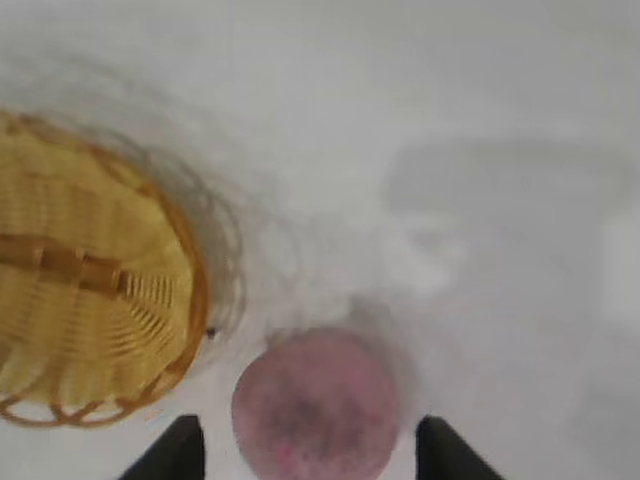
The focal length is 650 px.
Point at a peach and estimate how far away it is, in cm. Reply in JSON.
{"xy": [315, 414], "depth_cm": 21.2}
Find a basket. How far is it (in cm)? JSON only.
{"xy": [39, 269], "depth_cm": 27.7}
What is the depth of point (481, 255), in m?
0.23
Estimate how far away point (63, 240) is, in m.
0.27
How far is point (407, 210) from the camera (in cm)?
23.8
